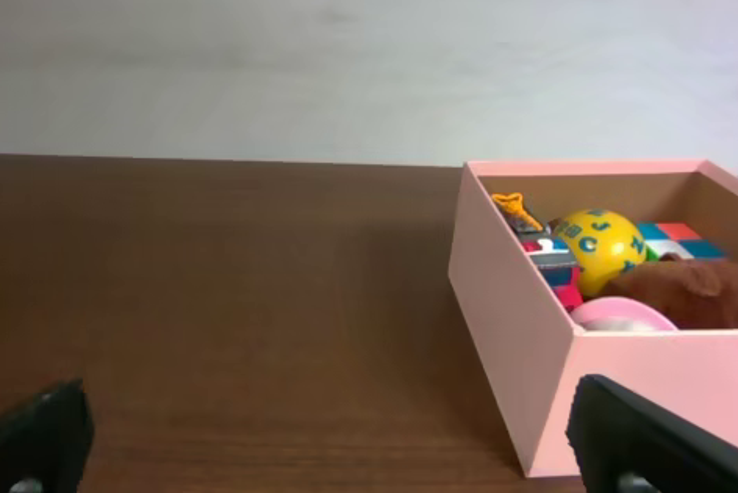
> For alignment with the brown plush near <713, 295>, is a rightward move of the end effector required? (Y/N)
Y.
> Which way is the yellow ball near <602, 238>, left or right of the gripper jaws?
Right.
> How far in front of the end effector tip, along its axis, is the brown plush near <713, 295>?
Around 17.1cm.
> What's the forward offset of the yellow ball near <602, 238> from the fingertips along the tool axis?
Around 24.3cm.
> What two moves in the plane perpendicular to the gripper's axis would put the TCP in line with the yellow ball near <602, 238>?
18.7cm right, 9.2cm down.
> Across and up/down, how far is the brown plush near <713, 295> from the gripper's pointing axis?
21.7cm right, 9.1cm down.
